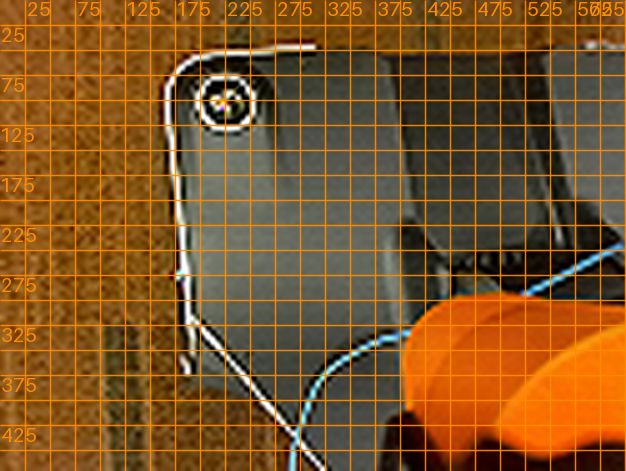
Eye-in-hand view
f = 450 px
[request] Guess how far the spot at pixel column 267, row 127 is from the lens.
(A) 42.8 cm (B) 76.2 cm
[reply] (A) 42.8 cm
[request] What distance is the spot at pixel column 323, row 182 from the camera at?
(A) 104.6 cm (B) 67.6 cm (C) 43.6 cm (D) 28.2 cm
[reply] (C) 43.6 cm
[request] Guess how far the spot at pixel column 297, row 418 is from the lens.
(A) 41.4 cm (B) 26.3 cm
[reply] (A) 41.4 cm
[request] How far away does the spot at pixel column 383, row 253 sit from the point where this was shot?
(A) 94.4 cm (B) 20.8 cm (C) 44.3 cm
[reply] (C) 44.3 cm
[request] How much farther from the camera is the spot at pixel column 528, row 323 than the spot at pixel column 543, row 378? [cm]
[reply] 2.3 cm
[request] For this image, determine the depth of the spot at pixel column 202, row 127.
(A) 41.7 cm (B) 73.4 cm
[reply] (A) 41.7 cm
